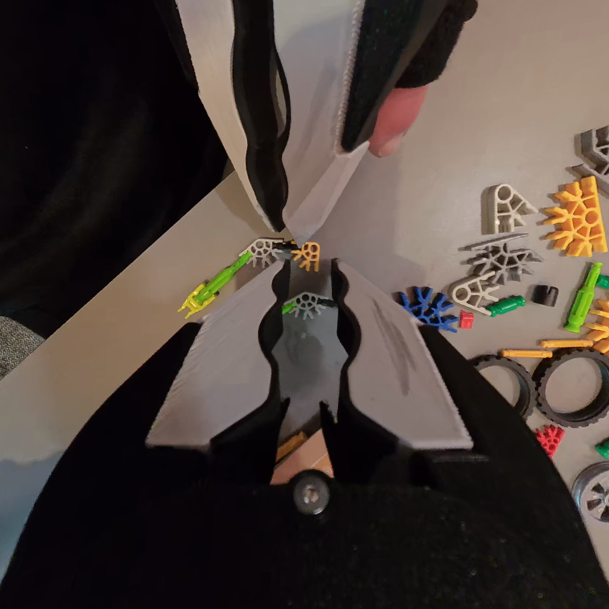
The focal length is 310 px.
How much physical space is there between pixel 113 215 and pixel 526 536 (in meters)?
0.202

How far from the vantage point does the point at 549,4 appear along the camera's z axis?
0.133 metres

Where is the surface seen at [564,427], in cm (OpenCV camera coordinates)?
(14.8, 7.0, 17.3)

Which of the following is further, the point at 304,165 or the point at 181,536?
the point at 304,165

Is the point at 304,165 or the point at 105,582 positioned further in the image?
the point at 304,165

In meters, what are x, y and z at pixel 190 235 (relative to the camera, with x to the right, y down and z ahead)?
(-0.058, -0.036, 0.159)

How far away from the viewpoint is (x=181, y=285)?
164 mm

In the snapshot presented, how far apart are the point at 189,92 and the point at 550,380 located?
258mm

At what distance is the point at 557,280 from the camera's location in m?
0.157

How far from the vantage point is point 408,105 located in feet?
0.318

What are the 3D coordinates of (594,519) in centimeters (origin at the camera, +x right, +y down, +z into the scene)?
(16.7, 12.3, 17.7)

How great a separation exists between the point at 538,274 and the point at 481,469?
0.460 feet

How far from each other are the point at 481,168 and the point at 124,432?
0.176 meters

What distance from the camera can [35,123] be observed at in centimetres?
13.3

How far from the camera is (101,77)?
14.1cm

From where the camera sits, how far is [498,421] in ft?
0.221

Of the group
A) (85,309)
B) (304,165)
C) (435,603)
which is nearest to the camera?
(435,603)

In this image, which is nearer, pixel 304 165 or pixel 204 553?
pixel 204 553

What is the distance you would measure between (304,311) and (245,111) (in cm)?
9.2

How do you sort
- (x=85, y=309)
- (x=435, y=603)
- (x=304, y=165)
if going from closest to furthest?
(x=435, y=603), (x=304, y=165), (x=85, y=309)

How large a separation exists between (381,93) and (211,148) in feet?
0.470

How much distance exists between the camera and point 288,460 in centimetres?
16.7

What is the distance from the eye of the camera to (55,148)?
142 millimetres
